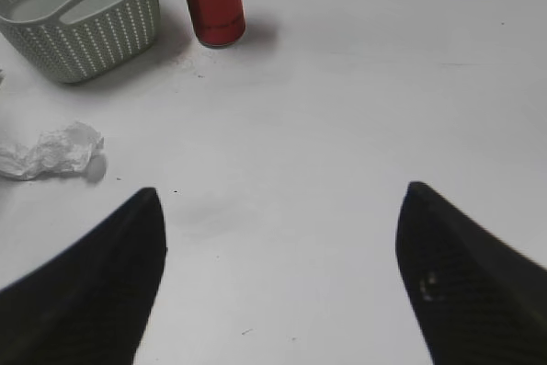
Looking at the image, does the basket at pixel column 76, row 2 sit to the right of the end effector?
[A] No [B] Yes
Answer: A
To have my jaws aim straight at the basket, which way in my camera view: up or down?
[A] down [B] up
Answer: B
How far must you still advance to be level with the basket?
[A] 21 inches [B] 6 inches [C] 12 inches
Answer: C
